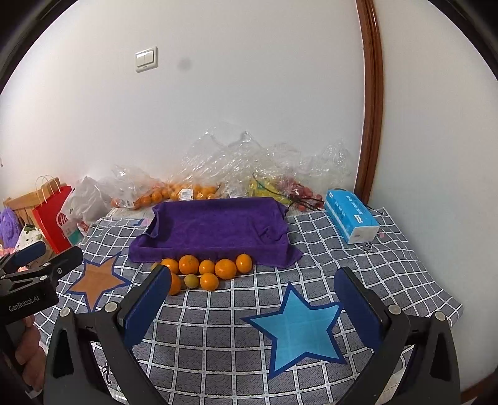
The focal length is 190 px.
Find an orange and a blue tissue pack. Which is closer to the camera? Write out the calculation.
Orange: pixel (225, 269), depth ~ 34.1 cm
Blue tissue pack: pixel (355, 222), depth ~ 39.0 cm
Depths: 34.1 < 39.0
Answer: orange
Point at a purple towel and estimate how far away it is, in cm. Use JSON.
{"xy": [215, 230], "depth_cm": 47.7}
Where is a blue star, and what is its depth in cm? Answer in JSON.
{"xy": [299, 329], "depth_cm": 25.3}
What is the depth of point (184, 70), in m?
0.474
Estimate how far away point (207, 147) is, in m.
0.557
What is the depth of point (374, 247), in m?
0.387
